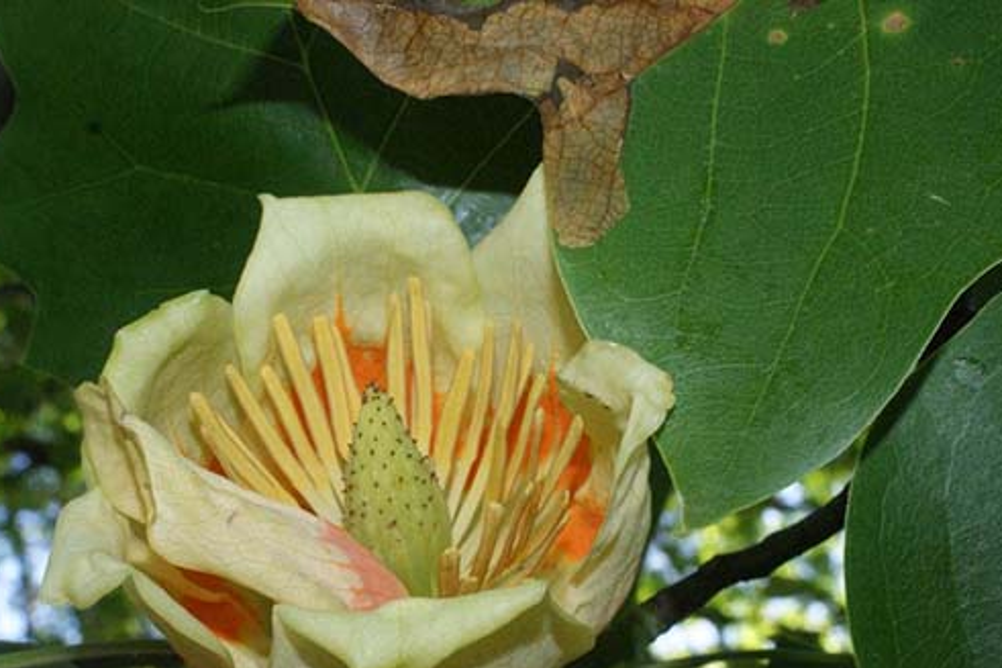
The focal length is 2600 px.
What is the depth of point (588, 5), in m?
0.251
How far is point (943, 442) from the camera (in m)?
0.260
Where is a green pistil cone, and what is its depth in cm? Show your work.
Location: (394, 497)
Edges: (366, 393), (423, 595)
Span in the image = √((423 - 366)² + (595 - 393)²) = 210 px
Actual span ≈ 2.1 cm
Depth = focal length · actual span / span in the image = 2600 · 2.1 / 210 = 26.0 cm
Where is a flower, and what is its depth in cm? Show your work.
Location: (282, 472)
Edges: (56, 534), (662, 417)
Span in the image = √((662 - 56)² + (534 - 417)²) = 617 px
Actual span ≈ 6.2 cm
Depth = focal length · actual span / span in the image = 2600 · 6.2 / 617 = 26.1 cm
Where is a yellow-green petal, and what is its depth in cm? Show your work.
Location: (615, 468)
Edges: (600, 630), (623, 346)
Span in the image = √((623 - 600)² + (630 - 346)²) = 285 px
Actual span ≈ 2.7 cm
Depth = focal length · actual span / span in the image = 2600 · 2.7 / 285 = 24.6 cm
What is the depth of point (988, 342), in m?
0.256
